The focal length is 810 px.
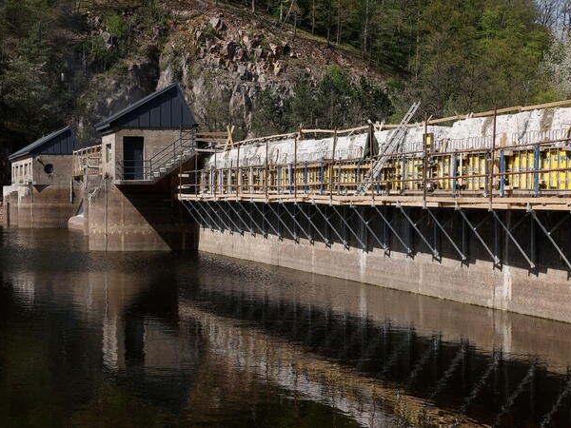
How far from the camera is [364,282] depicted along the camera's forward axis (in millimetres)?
35152

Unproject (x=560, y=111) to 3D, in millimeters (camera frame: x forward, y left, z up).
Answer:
(25974, -8853, 3299)

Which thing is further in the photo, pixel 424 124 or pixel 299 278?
pixel 299 278

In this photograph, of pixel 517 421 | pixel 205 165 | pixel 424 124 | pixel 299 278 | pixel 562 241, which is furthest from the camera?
pixel 205 165

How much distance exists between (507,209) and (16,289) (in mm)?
21663

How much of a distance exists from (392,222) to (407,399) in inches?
600

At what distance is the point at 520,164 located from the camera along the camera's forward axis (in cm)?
2554

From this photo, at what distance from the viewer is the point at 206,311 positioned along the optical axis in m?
29.9

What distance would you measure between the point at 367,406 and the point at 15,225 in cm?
6626

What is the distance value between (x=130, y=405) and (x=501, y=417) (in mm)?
8193

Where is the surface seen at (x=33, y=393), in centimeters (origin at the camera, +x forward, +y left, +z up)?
(1937, 605, -431)

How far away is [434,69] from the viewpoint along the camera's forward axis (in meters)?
78.9

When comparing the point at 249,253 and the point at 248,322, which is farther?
the point at 249,253

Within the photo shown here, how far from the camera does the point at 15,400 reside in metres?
18.7

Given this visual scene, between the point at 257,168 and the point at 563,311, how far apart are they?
23.1m

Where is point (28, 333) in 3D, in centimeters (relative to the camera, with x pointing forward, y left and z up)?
(2612, 834, -387)

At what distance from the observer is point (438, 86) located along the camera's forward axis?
74108 mm

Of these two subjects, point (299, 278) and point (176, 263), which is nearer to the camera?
point (299, 278)

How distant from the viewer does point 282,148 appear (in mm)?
43875

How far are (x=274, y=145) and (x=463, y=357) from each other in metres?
25.0

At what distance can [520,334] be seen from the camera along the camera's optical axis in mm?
23804

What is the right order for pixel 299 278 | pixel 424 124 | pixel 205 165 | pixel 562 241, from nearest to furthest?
pixel 562 241, pixel 424 124, pixel 299 278, pixel 205 165

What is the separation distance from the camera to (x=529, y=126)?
2677 cm
